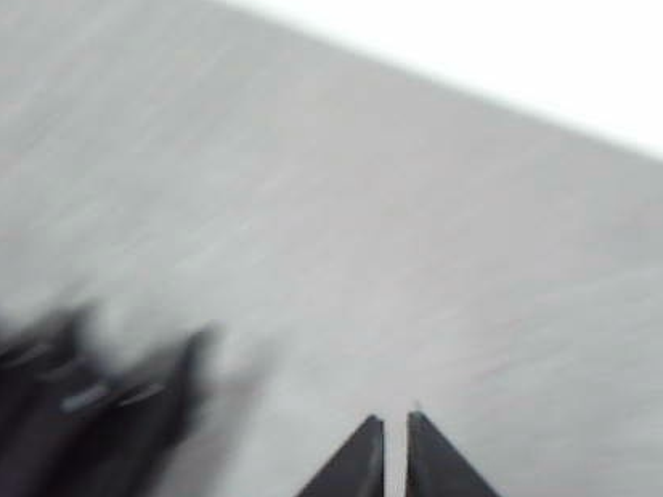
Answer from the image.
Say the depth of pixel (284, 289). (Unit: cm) 44.5
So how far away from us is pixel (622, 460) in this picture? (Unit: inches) 15.9
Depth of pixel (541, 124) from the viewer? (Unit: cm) 63.4
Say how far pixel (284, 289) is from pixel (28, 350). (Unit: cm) 14.3
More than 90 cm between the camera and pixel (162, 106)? Nope.
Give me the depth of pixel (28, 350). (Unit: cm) 37.8
